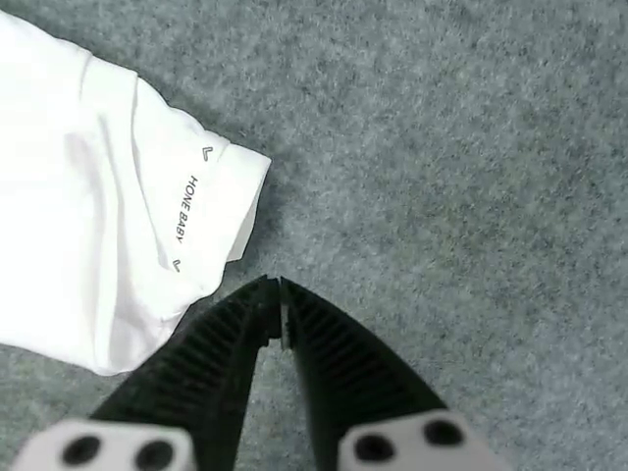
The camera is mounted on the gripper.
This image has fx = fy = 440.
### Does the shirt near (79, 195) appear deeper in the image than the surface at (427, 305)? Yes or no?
No

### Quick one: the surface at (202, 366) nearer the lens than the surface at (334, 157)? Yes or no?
Yes

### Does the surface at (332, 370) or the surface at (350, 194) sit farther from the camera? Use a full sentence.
Looking at the surface at (332, 370) and the surface at (350, 194), the one further back is the surface at (350, 194).

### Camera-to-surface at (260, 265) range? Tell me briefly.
The camera depth at the surface at (260, 265) is 20.0 cm.

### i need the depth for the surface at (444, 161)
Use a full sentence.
The z-distance from the camera to the surface at (444, 161) is 19.9 cm.

